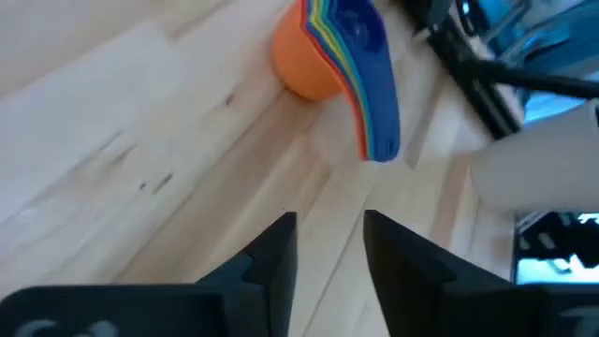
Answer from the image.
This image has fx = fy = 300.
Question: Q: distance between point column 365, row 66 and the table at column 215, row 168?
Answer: 12.6 centimetres.

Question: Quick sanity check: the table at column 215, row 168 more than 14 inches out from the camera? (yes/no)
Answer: No.

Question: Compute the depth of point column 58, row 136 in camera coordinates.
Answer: 15.6 centimetres.

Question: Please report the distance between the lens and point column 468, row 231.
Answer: 38.4 centimetres.

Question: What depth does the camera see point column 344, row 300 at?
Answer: 24.0 centimetres.

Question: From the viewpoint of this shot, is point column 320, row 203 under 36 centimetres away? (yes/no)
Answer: Yes.

